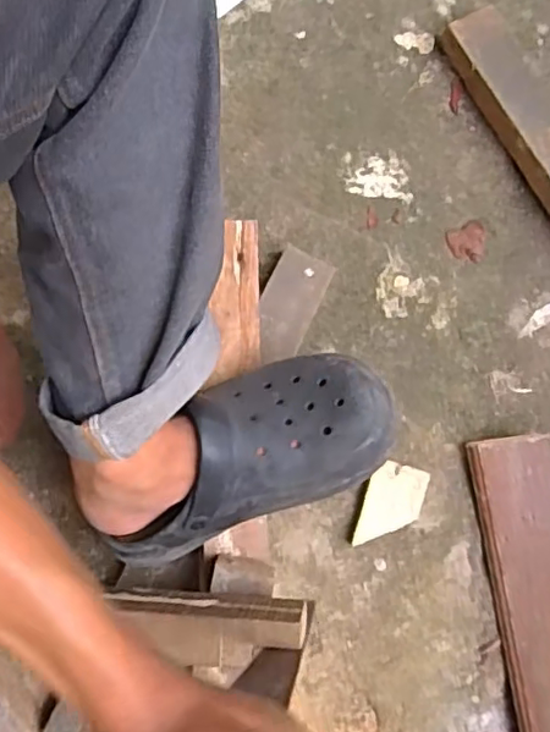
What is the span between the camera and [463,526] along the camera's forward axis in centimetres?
72.3

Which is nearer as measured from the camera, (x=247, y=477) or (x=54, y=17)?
(x=54, y=17)

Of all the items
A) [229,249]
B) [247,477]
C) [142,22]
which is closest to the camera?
[142,22]

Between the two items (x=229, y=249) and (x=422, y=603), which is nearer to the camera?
(x=229, y=249)

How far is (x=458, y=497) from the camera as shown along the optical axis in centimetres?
72.5

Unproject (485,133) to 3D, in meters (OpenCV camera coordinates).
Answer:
(0.235, -0.261, 0.748)

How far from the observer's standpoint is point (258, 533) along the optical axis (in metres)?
0.65

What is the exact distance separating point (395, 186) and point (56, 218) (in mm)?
451

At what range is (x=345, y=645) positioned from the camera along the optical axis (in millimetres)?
702

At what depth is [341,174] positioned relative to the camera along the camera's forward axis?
2.421 ft

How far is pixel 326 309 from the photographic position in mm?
728

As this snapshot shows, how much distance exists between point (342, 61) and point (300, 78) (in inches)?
2.07

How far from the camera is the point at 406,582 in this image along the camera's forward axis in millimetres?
709

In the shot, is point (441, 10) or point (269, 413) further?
point (441, 10)

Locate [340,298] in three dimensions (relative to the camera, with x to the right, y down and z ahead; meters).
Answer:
(0.069, -0.074, 0.730)

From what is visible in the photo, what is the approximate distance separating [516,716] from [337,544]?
0.785 ft

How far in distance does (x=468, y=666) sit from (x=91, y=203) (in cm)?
57.9

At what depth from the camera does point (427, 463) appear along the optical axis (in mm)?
719

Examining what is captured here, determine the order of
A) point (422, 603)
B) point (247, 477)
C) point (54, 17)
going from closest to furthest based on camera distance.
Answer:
point (54, 17), point (247, 477), point (422, 603)

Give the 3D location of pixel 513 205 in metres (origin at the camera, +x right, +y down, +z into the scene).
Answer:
(0.260, -0.178, 0.746)

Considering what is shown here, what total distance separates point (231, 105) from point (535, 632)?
2.023 feet

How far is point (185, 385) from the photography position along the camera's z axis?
0.51 meters

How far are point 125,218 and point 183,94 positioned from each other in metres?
0.08
